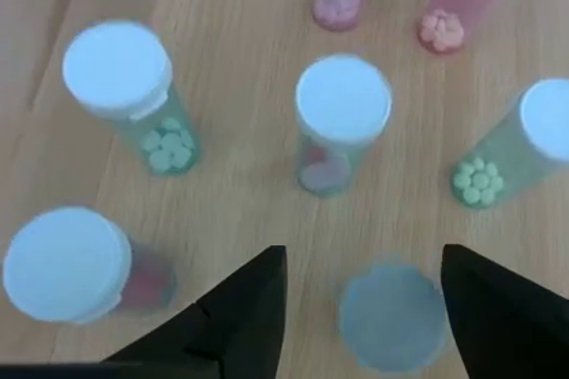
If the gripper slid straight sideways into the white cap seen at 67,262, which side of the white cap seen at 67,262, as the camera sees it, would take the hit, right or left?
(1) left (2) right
(2) right
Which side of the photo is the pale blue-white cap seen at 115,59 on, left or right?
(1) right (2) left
(2) left
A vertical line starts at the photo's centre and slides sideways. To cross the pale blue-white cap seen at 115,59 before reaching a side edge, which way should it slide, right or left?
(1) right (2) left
(2) left
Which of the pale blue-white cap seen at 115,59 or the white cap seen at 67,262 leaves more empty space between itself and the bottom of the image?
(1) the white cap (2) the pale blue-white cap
(2) the pale blue-white cap
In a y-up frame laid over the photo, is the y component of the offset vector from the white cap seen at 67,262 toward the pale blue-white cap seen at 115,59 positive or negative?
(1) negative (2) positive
(2) positive
